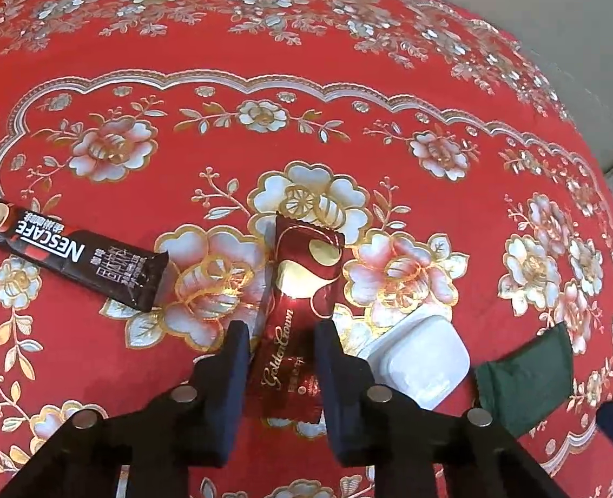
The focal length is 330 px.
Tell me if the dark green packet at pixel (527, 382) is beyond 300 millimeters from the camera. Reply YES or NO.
NO
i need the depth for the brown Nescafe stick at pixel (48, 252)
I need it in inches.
roughly 4.3 inches
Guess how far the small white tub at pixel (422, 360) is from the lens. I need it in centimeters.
roughly 12.4 centimeters
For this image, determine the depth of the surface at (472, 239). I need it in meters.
roughly 0.185 meters
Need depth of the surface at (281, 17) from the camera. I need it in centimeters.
roughly 23.8 centimeters
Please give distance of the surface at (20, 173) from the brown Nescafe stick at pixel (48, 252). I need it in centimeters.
roughly 6.6 centimeters
